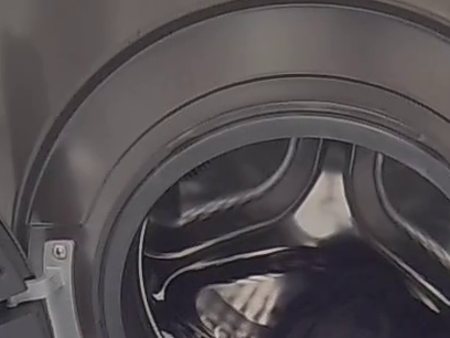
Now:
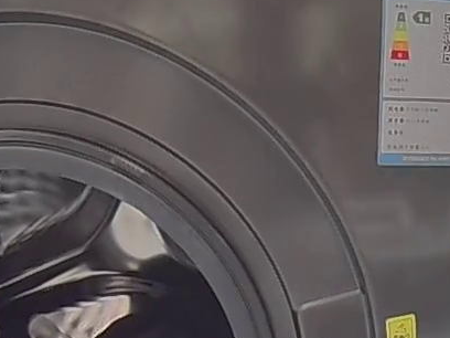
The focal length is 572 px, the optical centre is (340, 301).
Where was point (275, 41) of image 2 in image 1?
out of view
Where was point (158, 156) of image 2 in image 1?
out of view
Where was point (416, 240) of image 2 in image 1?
out of view
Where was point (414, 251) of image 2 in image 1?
out of view
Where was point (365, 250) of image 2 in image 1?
out of view
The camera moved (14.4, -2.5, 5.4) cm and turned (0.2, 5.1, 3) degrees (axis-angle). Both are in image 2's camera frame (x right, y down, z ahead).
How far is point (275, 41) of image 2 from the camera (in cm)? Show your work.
Same point in image 1: out of view, so can't triangulate
Estimated depth ≈ 28.5 cm
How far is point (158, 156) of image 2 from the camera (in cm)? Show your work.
Same point in image 1: out of view, so can't triangulate
Estimated depth ≈ 31.5 cm
